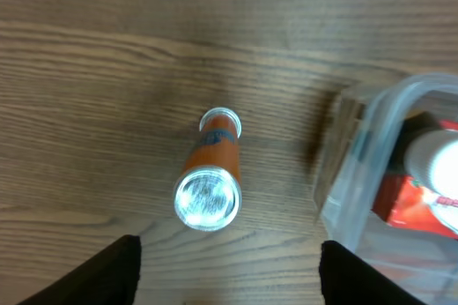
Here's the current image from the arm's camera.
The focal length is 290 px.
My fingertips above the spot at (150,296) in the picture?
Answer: yes
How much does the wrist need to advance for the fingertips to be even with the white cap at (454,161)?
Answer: 4.1 centimetres
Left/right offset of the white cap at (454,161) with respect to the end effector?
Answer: right: 10.1 centimetres
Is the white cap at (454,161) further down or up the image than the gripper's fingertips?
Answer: up
